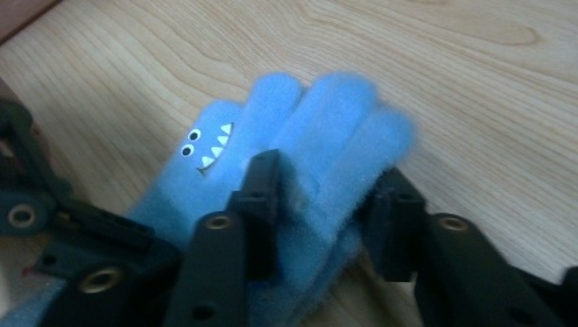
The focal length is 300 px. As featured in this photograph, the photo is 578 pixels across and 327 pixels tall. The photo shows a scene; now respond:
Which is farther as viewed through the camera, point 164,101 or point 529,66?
point 164,101

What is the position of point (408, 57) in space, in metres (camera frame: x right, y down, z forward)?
(0.054, -0.048, 0.133)

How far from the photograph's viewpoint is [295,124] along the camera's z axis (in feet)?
0.303

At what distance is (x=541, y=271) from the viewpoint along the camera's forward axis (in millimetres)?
93

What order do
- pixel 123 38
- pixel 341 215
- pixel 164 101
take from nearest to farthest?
1. pixel 341 215
2. pixel 164 101
3. pixel 123 38

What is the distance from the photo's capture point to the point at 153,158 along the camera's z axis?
0.445ft

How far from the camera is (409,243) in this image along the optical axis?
0.231 ft

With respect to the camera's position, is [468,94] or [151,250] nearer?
[151,250]

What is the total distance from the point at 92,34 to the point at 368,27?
0.164 metres

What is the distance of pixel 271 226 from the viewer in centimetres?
6.9

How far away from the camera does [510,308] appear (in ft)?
0.156

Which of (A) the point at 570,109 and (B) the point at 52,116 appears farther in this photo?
(B) the point at 52,116

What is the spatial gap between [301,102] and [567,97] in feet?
0.343

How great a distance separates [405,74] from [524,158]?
5.6 cm

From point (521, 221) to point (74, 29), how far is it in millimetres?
252

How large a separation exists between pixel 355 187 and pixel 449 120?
69 mm

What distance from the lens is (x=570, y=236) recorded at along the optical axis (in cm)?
9.5

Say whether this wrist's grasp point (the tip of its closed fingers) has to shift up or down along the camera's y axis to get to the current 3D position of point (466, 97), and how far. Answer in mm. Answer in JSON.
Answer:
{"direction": "up", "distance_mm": 33}

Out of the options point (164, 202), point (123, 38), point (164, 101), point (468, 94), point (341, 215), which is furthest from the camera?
point (123, 38)

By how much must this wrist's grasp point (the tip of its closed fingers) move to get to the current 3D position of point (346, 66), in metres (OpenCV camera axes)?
(0.018, -0.052, 0.025)

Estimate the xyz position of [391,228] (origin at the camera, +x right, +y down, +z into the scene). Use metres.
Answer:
(0.024, 0.015, 0.069)

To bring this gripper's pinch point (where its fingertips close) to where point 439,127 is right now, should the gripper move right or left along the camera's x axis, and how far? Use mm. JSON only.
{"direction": "right", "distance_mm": 51}

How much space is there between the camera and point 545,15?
0.129m

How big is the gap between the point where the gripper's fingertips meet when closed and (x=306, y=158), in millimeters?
32

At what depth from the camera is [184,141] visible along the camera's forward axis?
0.350ft

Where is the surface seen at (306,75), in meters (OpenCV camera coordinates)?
(0.008, -0.041, 0.139)

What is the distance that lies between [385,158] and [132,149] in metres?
0.118
